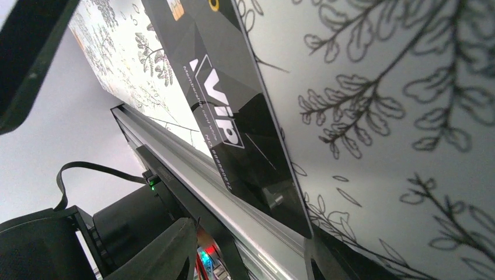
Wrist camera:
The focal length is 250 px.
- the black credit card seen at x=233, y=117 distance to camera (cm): 7
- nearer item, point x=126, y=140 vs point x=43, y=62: point x=43, y=62
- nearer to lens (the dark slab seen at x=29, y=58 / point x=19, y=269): dark slab seen at x=29, y=58
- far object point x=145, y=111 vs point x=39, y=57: point x=145, y=111
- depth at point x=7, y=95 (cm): 7
